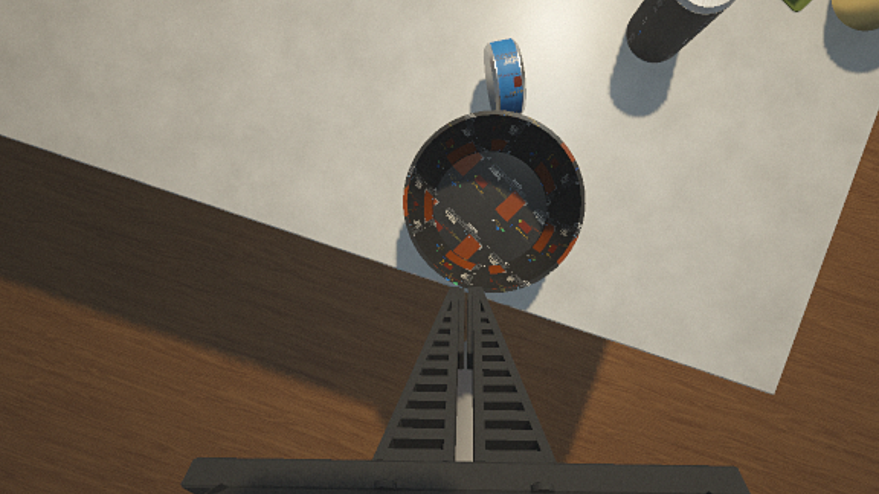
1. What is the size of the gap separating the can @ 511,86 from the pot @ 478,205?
About 12 mm
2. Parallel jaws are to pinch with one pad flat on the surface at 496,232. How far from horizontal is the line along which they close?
About 90°
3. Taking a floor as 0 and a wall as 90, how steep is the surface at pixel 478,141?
About 73°
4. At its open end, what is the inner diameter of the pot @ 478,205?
About 186 mm
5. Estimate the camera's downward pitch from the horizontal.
About 84°
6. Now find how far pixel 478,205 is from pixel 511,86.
About 149 mm
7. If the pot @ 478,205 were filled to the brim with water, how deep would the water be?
About 87 mm
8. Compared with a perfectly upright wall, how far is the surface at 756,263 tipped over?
About 90°
